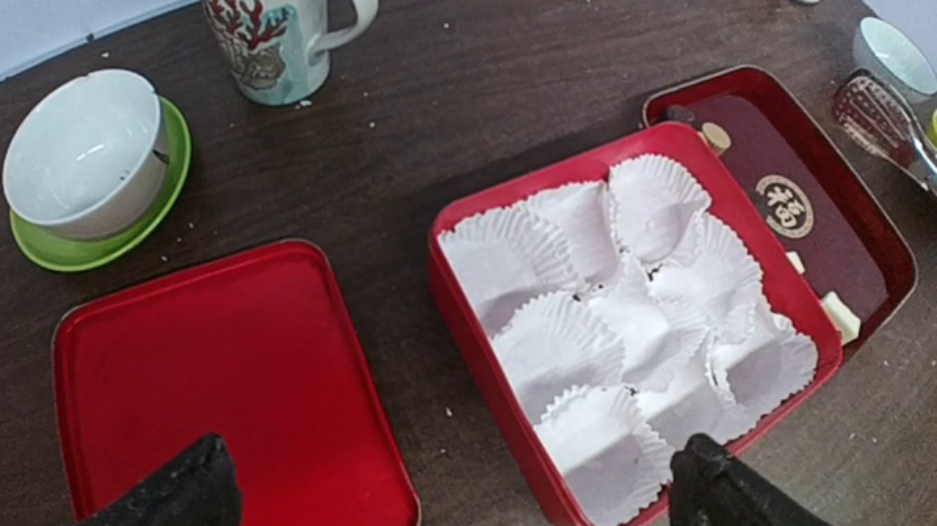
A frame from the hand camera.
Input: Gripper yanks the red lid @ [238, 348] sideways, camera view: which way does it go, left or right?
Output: right
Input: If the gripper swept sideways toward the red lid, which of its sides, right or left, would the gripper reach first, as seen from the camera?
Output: right
